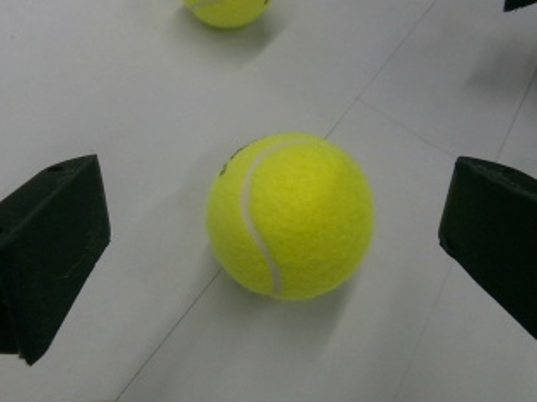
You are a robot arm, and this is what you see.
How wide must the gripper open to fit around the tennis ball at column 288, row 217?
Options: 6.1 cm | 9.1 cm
6.1 cm
